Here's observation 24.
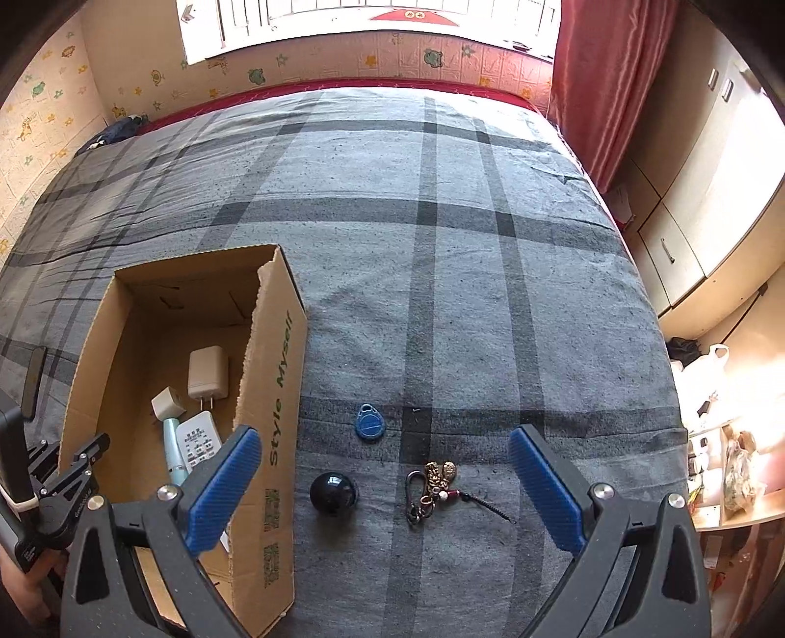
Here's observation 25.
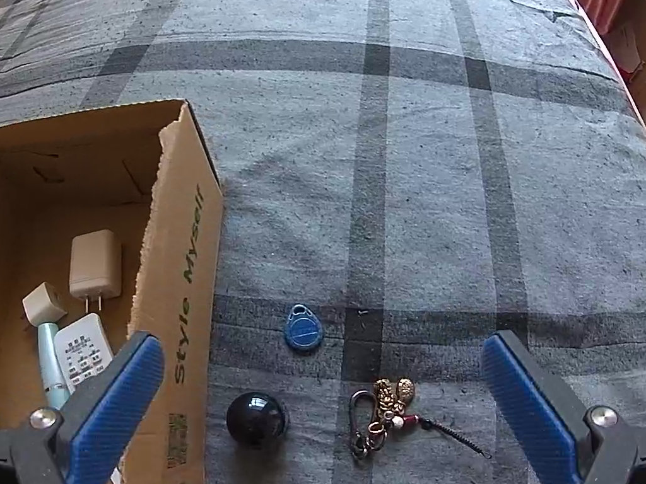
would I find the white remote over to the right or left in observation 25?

left

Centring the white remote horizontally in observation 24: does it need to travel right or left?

right

